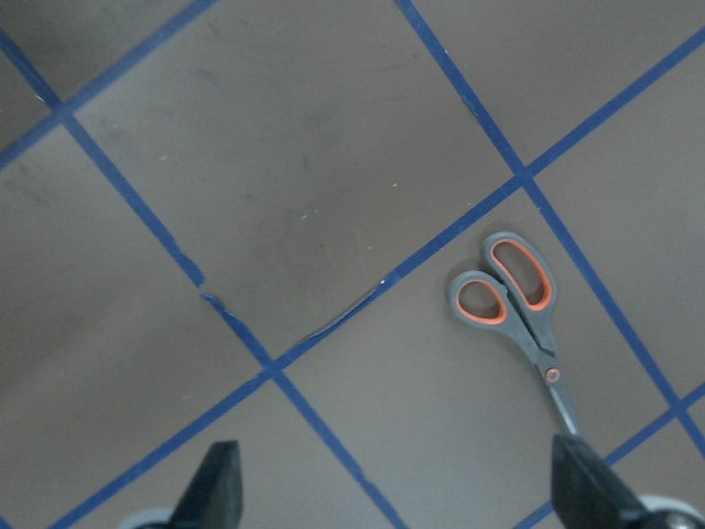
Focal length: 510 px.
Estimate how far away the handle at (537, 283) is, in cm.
39.9
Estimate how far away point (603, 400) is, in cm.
41.6
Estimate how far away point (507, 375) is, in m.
0.408
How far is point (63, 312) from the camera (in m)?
0.376
